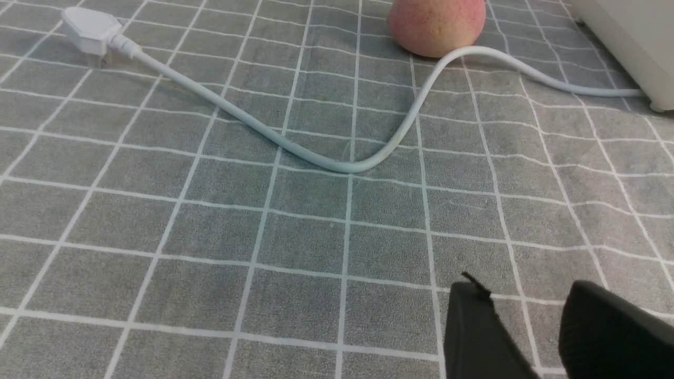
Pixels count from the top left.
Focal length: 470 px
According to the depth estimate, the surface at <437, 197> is 0.303 m from the camera.
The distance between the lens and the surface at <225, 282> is 0.238 m.
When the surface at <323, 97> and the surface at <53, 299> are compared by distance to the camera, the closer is the surface at <53, 299>.
